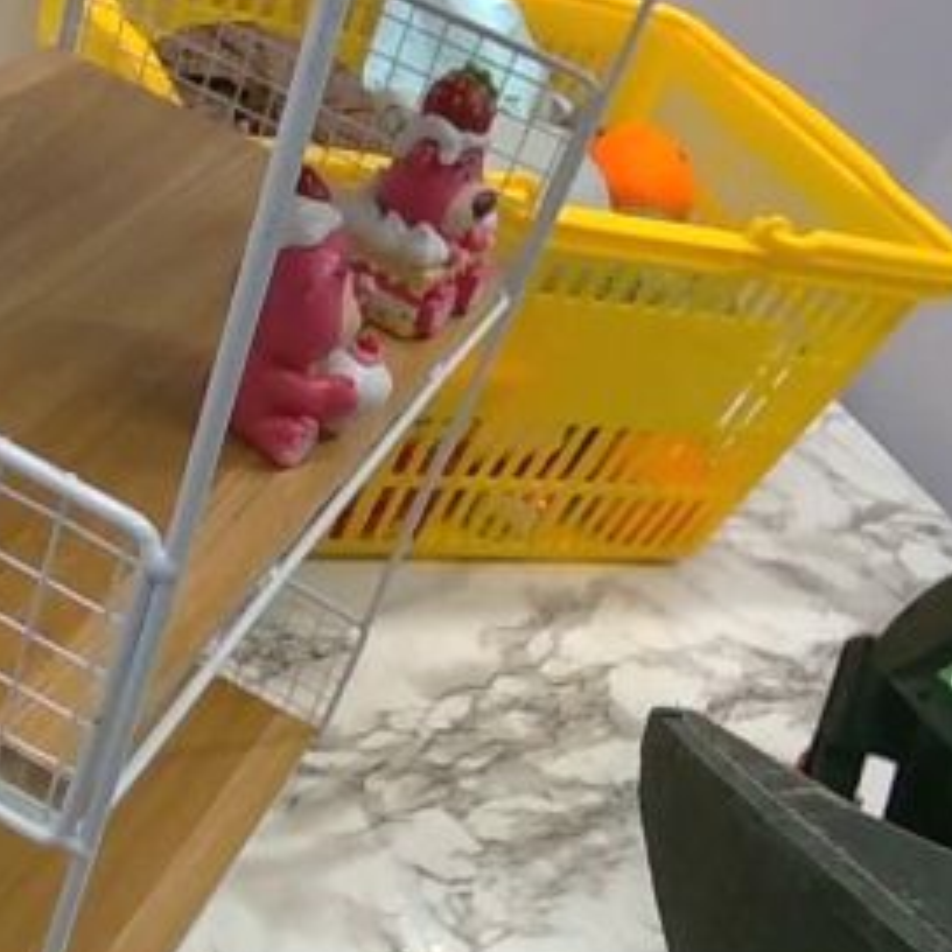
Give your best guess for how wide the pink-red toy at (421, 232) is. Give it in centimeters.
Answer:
4.3 cm
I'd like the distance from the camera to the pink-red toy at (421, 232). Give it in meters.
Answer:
0.401 m
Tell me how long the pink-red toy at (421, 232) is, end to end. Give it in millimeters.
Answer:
66 mm
